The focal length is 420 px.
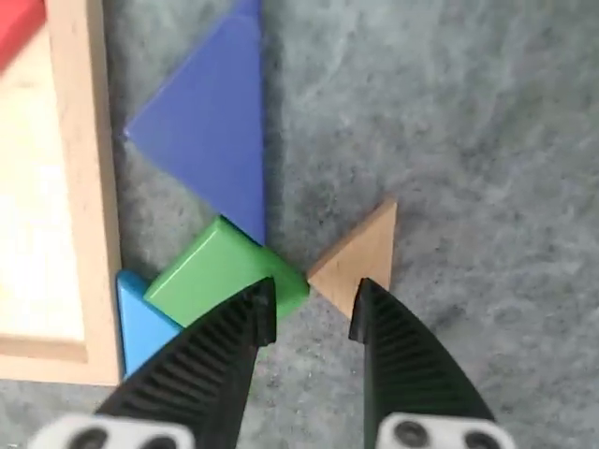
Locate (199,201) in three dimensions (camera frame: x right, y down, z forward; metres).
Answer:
(-0.032, -0.007, 0.123)

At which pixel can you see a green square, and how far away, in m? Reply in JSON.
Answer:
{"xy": [221, 268], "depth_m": 0.121}

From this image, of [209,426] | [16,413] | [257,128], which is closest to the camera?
[209,426]

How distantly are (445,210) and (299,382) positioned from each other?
7.6 centimetres

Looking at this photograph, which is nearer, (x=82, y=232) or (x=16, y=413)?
(x=82, y=232)

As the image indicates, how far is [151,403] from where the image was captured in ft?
0.263

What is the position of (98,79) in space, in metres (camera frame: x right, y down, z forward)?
(-0.053, -0.037, 0.107)

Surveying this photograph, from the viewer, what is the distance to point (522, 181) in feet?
0.393

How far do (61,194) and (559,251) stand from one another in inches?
5.75

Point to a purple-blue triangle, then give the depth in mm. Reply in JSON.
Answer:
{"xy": [213, 126], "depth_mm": 107}

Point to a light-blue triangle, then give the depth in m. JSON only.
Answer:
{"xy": [140, 318], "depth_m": 0.128}

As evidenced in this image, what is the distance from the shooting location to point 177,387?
0.085 meters

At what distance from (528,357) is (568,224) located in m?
0.047

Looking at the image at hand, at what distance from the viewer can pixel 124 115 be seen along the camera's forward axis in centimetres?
11.4

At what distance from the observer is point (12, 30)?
99 millimetres

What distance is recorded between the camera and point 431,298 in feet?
0.439

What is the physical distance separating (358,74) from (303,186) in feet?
0.111

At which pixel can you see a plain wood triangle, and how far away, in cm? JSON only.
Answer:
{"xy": [357, 263], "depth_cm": 12.1}

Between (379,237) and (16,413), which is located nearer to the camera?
(379,237)

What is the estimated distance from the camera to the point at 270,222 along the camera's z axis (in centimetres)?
12.6

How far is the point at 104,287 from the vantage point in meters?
0.123
